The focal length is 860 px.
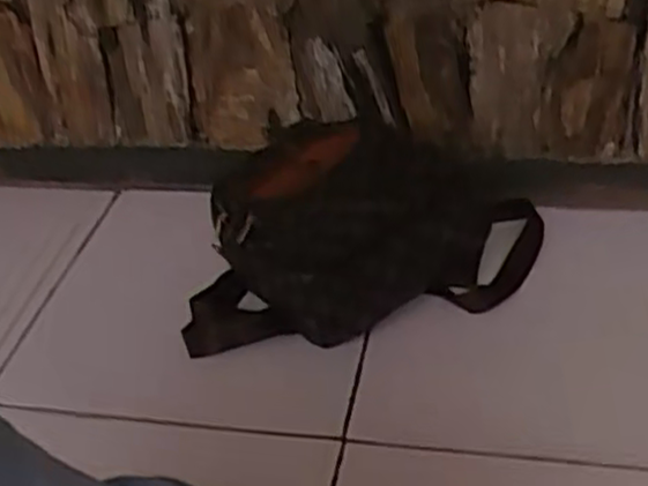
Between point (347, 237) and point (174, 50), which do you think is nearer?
point (347, 237)

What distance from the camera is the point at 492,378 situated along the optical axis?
1.14 metres

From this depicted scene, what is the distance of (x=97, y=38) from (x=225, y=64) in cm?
16.1

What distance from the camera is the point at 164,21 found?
1.01 metres

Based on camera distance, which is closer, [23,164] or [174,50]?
[174,50]

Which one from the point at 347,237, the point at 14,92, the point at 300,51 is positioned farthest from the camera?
the point at 14,92

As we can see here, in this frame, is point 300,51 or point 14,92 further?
point 14,92

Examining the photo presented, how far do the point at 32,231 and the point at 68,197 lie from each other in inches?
2.93

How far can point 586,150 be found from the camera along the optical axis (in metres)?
1.01

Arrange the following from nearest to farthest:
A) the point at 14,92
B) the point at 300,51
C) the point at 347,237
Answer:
the point at 347,237, the point at 300,51, the point at 14,92

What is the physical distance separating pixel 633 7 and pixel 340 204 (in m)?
0.38

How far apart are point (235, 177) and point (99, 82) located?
22.3 centimetres

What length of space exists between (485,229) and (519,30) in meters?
0.23

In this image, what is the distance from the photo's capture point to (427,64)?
3.268 feet

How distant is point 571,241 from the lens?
3.645 ft

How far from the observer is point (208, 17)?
3.290ft

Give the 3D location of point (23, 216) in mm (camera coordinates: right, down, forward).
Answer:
(-410, -36, 1188)

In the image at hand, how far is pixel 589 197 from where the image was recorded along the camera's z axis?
1.05 metres

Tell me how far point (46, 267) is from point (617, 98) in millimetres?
780

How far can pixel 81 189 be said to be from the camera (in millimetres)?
1160

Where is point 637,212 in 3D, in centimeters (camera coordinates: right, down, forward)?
(38.6, -3.7, 105.2)

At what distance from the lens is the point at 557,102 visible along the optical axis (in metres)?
1.02

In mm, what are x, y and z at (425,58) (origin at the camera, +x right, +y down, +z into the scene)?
(116, -212, 984)
